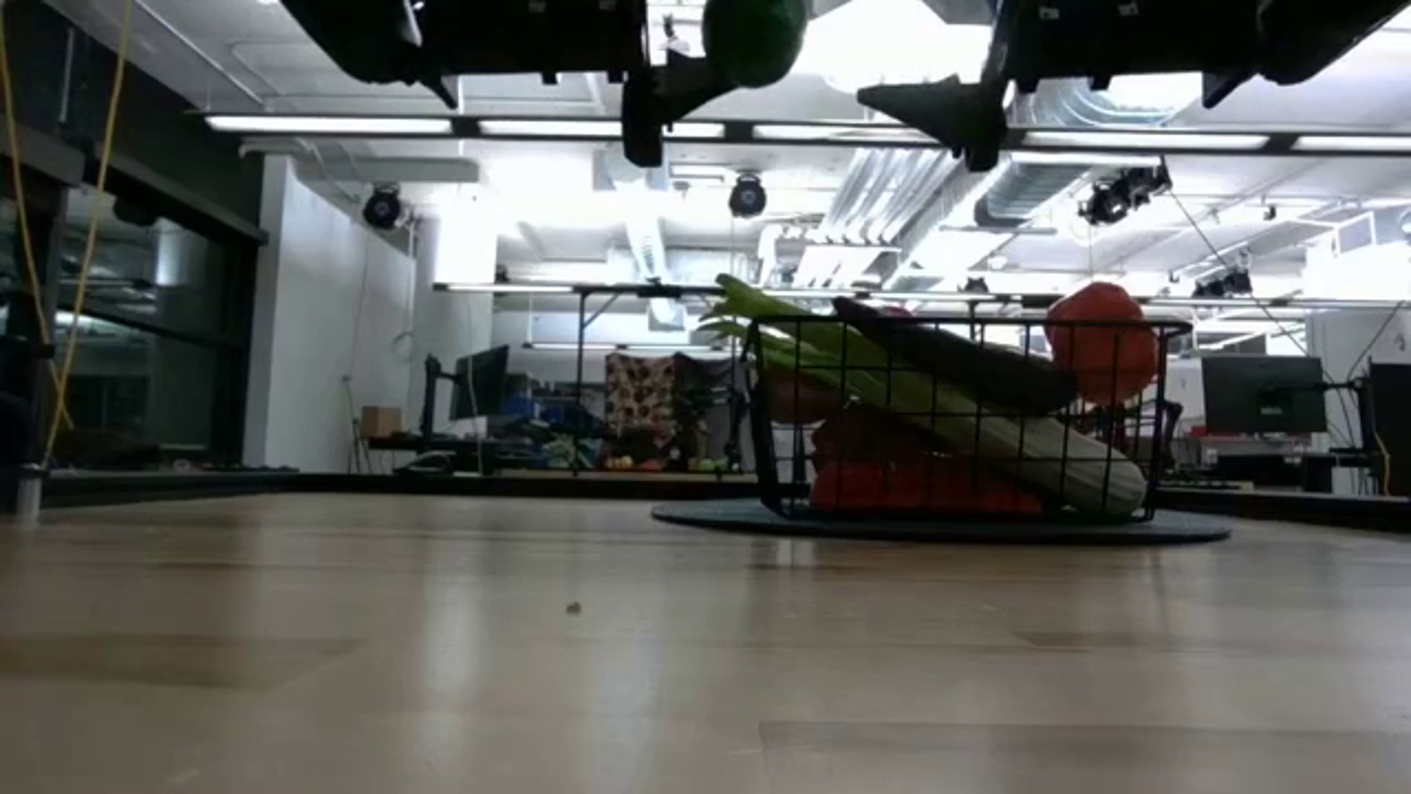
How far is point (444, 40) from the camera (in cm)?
43.6
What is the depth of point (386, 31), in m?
0.423
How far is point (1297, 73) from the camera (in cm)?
42.9
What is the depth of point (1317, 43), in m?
0.399
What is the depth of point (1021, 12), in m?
0.410
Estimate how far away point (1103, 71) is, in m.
0.427
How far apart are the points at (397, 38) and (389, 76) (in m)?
0.037
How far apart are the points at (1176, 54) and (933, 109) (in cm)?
13.5
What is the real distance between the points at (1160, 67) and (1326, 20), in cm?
7.7
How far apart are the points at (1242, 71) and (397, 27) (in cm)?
48.5
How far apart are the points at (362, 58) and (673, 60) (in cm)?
19.8
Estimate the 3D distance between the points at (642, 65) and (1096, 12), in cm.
27.3
